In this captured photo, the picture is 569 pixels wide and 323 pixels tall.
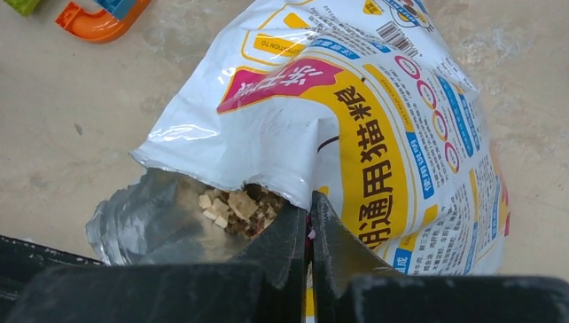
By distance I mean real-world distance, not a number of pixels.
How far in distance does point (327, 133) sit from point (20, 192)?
0.460m

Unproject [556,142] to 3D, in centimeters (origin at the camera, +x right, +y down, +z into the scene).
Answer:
(29.8, -2.1, 39.8)

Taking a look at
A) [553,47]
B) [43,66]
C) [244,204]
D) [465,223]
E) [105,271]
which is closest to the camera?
[105,271]

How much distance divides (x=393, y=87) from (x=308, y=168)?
0.074 metres

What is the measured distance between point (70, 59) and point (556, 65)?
556mm

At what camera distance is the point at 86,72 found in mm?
464

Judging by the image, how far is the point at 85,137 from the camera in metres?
0.463

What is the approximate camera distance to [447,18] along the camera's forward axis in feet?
1.359

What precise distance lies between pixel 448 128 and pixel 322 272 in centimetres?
15.2

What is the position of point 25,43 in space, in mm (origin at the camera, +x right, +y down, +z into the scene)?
(-307, -141, 474)

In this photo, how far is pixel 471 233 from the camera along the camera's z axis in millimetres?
220

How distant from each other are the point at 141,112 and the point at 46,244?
18.9 cm

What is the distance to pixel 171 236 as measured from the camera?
0.288 m

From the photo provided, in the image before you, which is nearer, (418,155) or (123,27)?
(418,155)

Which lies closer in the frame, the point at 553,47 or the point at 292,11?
the point at 292,11

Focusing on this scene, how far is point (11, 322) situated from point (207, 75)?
207mm

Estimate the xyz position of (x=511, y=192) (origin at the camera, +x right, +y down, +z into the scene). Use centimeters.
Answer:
(24.9, 3.4, 40.3)

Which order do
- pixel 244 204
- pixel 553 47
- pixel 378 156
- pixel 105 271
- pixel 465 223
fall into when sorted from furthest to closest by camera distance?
pixel 553 47, pixel 244 204, pixel 465 223, pixel 378 156, pixel 105 271

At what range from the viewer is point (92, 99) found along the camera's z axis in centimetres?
46.3

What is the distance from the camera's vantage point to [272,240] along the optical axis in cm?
9.6

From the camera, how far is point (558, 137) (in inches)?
15.65

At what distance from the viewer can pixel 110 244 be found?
0.259 meters

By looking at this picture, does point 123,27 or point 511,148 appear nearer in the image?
point 511,148
